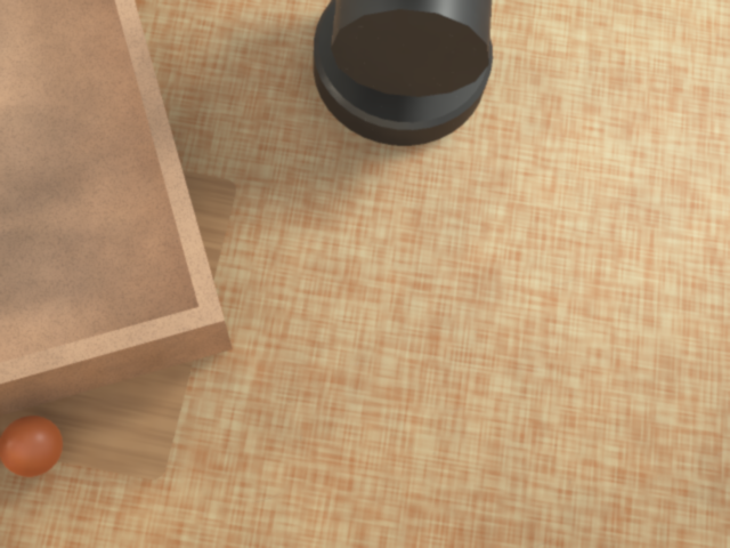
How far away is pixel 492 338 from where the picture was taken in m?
0.685

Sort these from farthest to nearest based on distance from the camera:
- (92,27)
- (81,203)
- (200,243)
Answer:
(92,27) > (81,203) > (200,243)

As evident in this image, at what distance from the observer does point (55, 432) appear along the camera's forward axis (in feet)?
2.022

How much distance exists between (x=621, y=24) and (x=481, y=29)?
228 mm

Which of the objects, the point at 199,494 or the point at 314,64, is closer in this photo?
the point at 199,494

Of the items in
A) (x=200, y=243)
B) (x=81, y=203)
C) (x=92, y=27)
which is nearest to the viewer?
(x=200, y=243)

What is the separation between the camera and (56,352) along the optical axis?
0.585m

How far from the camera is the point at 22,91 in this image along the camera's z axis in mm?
720

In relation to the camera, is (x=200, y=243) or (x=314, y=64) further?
(x=314, y=64)

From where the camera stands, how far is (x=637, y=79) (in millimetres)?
763

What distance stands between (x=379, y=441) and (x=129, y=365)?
0.585 feet

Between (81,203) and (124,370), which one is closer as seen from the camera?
(124,370)

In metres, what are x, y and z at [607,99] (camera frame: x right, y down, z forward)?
(0.195, -0.140, 0.755)

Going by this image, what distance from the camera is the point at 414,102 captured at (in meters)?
0.703

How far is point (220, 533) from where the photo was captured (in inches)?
24.76

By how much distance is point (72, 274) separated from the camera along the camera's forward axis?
67.7 cm

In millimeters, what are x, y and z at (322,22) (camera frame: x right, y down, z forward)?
(-33, -193, 720)

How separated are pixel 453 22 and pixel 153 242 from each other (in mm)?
269

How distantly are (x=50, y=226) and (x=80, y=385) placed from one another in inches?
5.01

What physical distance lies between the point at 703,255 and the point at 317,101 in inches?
12.58

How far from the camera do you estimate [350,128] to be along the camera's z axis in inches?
28.48

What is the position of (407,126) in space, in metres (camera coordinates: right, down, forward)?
(0.032, -0.110, 0.699)

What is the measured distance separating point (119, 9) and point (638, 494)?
0.499m
